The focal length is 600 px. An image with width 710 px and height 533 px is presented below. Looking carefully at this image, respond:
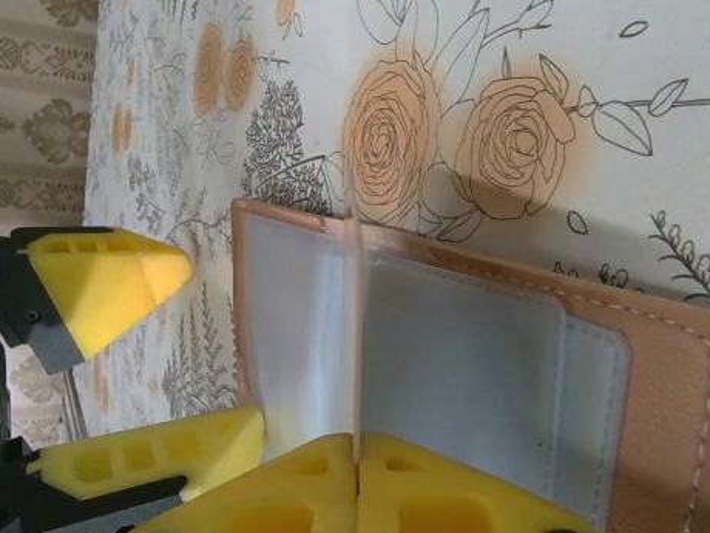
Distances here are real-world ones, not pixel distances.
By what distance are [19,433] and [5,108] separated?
0.372 m

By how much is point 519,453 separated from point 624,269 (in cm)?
3.5

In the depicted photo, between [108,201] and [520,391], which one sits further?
[108,201]

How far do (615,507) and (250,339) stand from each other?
0.416 feet

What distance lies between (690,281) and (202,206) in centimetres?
21.3

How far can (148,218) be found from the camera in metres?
0.349

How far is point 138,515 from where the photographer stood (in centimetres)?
15.2

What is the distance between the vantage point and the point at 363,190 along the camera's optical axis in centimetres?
15.0

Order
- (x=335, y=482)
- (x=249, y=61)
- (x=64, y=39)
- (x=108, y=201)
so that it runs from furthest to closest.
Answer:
(x=64, y=39)
(x=108, y=201)
(x=249, y=61)
(x=335, y=482)

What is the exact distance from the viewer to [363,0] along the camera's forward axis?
15.0 centimetres

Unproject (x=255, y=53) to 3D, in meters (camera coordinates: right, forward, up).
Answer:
(-0.036, 0.211, 0.076)

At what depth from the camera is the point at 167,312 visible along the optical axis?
30.8 cm

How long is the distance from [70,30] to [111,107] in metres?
0.206

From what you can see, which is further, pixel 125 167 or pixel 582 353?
pixel 125 167

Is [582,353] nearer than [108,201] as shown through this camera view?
Yes

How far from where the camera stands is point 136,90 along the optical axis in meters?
0.386

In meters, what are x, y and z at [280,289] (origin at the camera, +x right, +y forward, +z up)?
(-0.021, 0.171, -0.006)

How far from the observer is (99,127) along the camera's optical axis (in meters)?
0.517

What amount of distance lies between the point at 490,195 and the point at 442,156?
17 millimetres

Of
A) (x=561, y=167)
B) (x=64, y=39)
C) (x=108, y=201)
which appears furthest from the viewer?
(x=64, y=39)

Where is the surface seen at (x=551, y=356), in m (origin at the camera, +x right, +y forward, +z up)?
(0.030, 0.093, -0.014)

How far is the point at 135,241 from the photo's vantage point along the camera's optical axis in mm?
253

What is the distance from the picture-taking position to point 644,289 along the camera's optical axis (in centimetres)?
8.6
